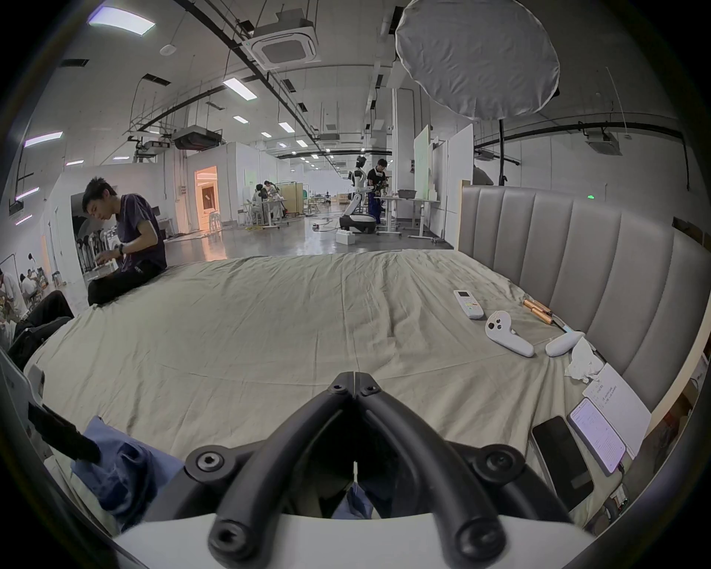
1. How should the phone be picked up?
Grip it gently by its side edges so the screen isn't pressed or scratched.
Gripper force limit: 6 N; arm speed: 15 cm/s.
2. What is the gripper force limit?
The gripper force limit is 6 N.
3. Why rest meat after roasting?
Resting lets the juices settle back through the meat, so less runs out when it's cut.
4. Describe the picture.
A gripper is over a bed with a pale green sheet and a grey padded headboard, with handheld devices on the bed, a person sitting at its edge, and a large workspace behind.
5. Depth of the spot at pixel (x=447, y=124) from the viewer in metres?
4.92 metres
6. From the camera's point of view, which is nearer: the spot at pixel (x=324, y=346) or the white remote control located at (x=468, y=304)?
the spot at pixel (x=324, y=346)
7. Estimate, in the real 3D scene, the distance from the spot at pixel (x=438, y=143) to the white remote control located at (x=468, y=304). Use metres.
4.23 metres
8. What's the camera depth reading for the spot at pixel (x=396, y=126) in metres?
4.71 metres
